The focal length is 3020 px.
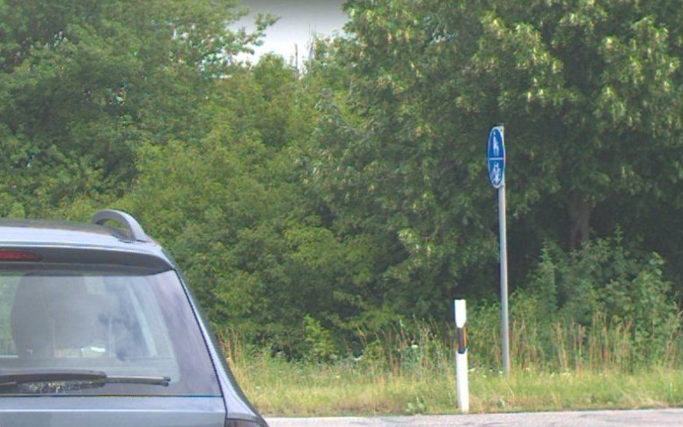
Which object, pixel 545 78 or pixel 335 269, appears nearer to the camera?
pixel 545 78

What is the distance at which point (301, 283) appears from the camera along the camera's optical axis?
124 ft

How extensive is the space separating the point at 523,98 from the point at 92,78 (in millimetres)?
8698

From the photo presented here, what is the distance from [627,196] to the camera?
3602cm

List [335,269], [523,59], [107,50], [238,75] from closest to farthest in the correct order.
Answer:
[523,59], [335,269], [107,50], [238,75]

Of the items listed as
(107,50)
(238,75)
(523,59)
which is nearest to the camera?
(523,59)

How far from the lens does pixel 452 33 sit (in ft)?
124

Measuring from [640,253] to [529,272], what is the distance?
376 cm

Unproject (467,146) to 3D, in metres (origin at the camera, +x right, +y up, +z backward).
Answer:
(1.48, 0.78, -35.51)

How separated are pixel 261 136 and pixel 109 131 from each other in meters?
2.11

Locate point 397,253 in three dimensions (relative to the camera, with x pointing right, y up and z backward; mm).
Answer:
(691, -496, -37451)

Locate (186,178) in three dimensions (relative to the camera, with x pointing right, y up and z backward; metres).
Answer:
(-2.04, 0.46, -39.68)

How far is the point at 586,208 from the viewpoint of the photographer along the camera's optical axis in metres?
41.2

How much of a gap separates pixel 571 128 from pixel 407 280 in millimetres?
3062

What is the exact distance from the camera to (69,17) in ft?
138

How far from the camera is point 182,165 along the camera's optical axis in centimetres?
3955

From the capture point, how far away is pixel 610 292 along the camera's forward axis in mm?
34887

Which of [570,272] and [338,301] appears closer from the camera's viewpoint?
[570,272]

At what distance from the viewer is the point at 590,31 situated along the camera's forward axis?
3458 centimetres

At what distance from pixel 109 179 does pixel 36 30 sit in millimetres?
2286

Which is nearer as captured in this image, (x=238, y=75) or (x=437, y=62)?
(x=437, y=62)

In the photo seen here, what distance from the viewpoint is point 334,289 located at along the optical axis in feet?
123

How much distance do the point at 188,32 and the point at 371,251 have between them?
240 inches
